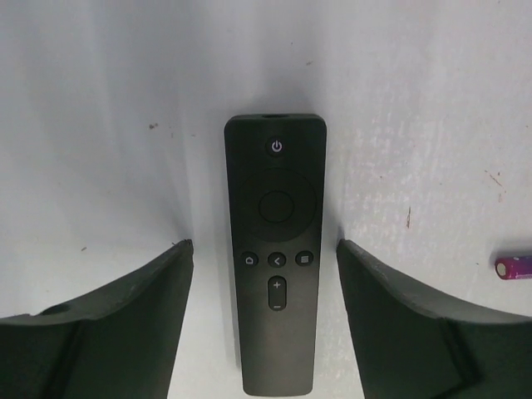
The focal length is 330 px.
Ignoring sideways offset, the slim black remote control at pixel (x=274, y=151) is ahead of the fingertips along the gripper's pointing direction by 11 millimeters.
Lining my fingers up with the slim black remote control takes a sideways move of 4 millimeters to the right.
